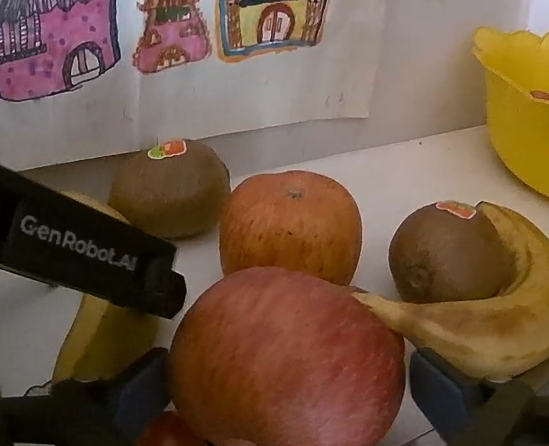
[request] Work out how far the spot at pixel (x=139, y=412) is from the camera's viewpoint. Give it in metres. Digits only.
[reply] 0.103
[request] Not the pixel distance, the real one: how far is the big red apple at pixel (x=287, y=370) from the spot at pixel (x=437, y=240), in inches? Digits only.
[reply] 4.8
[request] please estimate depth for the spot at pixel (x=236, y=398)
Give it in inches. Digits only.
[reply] 4.1
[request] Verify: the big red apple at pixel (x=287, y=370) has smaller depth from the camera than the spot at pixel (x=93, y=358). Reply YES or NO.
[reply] YES
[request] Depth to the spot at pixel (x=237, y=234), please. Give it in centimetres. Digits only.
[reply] 19.6
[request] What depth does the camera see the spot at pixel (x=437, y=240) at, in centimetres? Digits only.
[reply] 20.1
